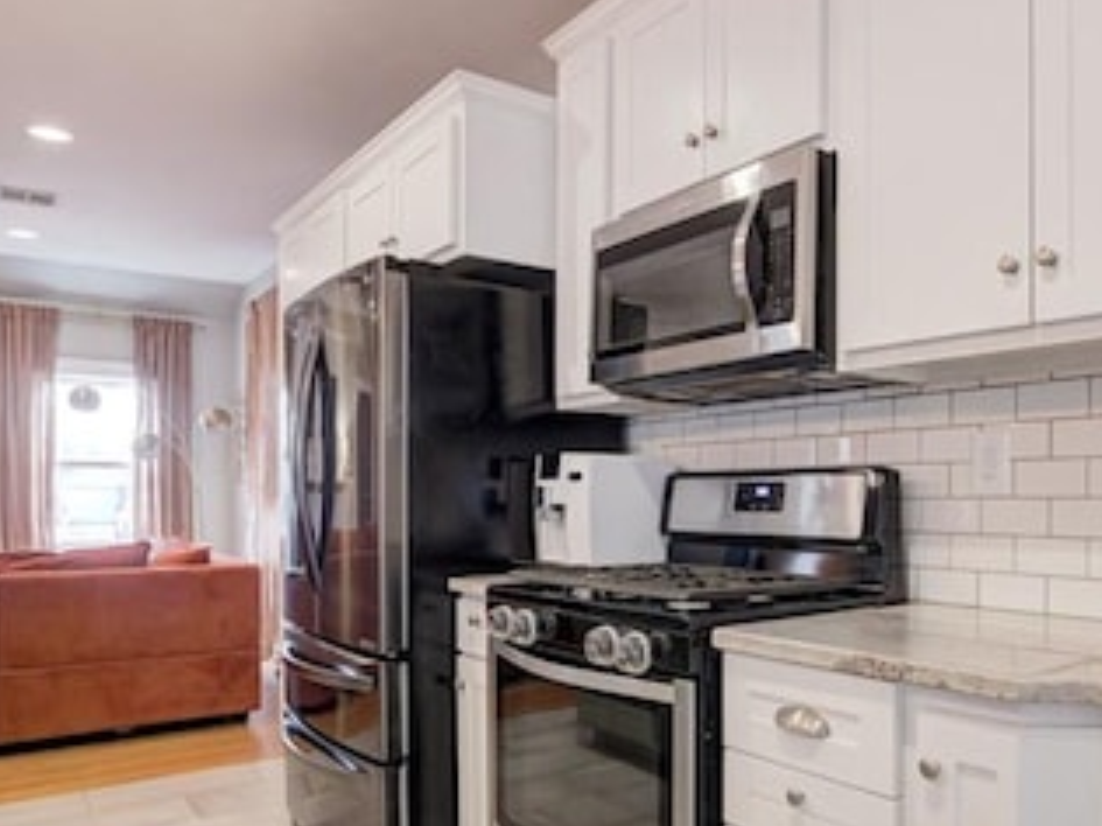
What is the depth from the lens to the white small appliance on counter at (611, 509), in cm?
255.4
